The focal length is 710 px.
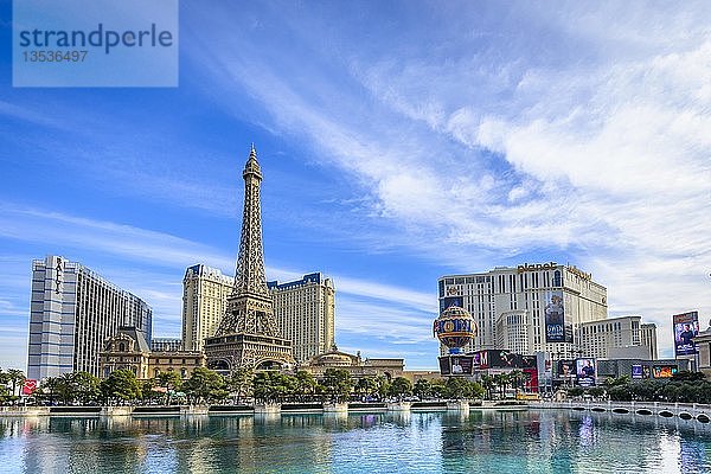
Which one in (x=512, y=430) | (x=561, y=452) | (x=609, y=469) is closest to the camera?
(x=609, y=469)

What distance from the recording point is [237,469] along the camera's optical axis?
162ft

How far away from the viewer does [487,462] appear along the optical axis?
53438 mm

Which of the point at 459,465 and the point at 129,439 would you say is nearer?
the point at 459,465

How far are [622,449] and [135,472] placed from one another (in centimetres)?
3944

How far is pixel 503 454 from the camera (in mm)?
57812

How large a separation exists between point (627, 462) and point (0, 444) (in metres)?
52.8

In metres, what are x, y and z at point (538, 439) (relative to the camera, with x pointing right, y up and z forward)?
(17.90, -19.75, 69.38)

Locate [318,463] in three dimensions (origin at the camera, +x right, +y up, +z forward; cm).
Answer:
(-276, -1681, 5256)

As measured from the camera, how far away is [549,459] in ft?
181

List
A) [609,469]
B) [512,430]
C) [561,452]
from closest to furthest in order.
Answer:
[609,469] < [561,452] < [512,430]

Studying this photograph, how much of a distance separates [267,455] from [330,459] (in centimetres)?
513

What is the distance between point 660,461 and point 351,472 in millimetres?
23333

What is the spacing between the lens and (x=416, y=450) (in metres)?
61.0

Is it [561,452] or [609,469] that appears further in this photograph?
[561,452]

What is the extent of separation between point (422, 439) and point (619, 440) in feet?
61.3

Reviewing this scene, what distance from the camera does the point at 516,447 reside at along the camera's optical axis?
6250 cm

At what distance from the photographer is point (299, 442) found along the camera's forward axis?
65750 mm

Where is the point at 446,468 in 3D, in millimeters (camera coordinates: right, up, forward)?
(6534, -16698, 51156)

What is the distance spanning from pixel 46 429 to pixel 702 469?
64769mm

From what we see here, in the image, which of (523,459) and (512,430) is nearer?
(523,459)

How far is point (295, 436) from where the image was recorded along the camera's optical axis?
71.3 m

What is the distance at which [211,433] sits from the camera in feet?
246
